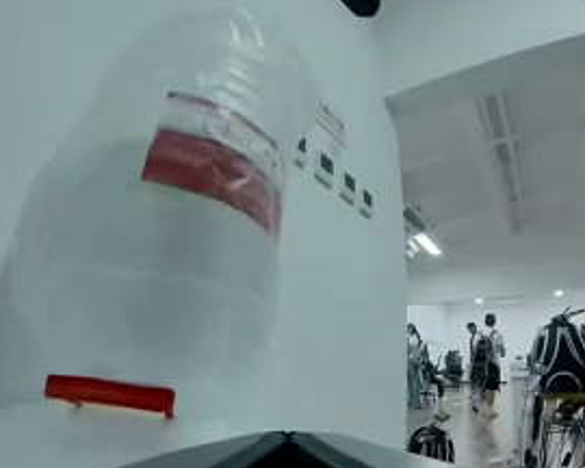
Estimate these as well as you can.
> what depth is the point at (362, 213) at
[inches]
roughly 45.4 inches
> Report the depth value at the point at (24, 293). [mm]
roughly 275 millimeters
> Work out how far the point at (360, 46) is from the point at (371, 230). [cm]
roughly 92.5 centimeters
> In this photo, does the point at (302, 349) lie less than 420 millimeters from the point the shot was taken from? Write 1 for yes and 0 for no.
0
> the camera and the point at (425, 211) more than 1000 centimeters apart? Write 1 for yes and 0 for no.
0
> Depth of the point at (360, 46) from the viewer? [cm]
roughly 145.3 centimeters
